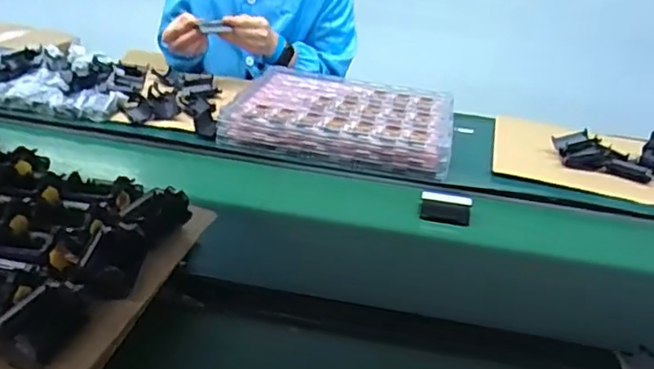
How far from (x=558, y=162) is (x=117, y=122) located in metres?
0.744

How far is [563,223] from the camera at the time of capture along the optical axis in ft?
2.588

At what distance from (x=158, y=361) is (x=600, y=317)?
54.9 centimetres

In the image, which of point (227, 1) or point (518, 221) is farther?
point (227, 1)

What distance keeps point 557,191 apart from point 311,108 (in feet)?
1.372

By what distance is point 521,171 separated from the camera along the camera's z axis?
962 millimetres

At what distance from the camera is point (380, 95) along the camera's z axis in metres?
1.097

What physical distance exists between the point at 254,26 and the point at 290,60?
0.535 ft

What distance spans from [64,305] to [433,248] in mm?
486

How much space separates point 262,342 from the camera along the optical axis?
0.725m

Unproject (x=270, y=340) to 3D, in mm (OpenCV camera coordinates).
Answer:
(-70, 192, 728)

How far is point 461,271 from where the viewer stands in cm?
80.4

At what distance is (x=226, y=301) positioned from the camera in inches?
27.62

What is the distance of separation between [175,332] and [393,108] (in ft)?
1.854

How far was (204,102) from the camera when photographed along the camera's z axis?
3.437ft

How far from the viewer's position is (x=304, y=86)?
1.103 m

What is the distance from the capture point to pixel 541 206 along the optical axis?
80.2 centimetres

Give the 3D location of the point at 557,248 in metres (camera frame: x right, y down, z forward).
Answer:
(0.305, 0.085, 0.782)

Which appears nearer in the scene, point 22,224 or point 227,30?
point 22,224

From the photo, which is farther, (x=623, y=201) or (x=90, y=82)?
(x=90, y=82)

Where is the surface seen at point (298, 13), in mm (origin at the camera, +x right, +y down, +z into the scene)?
(-62, -379, 1308)

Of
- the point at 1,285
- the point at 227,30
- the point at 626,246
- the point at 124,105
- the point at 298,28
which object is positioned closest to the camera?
the point at 1,285

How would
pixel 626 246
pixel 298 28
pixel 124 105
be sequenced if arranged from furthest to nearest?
pixel 298 28
pixel 124 105
pixel 626 246
